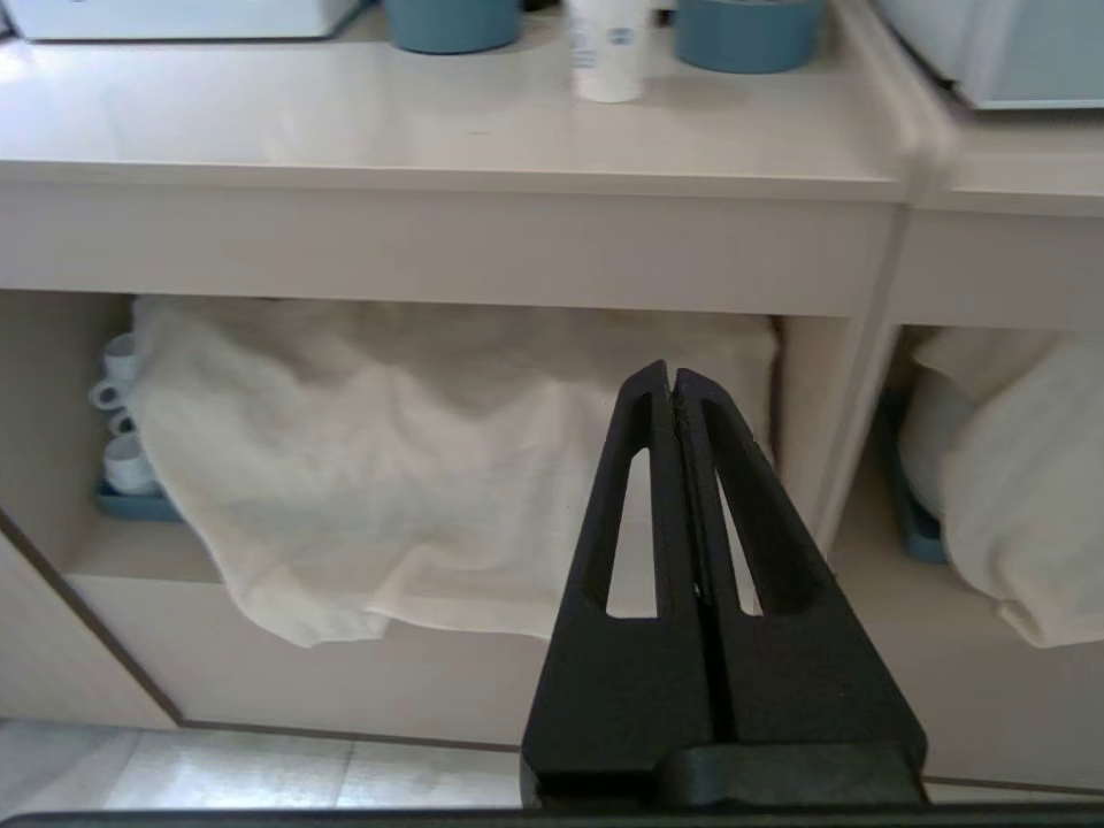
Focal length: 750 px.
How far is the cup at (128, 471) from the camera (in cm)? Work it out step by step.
Physical size ~ 7.3 cm
Edges: (116, 437), (137, 495)
Apparent size = sqrt((137 - 116)**2 + (495 - 437)**2) = 62 px
Depth = focal length * physical size / apparent size = 750 * 7.3 / 62 = 88.3 cm
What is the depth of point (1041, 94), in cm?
49.2
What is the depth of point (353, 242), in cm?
51.0
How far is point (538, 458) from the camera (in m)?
0.760
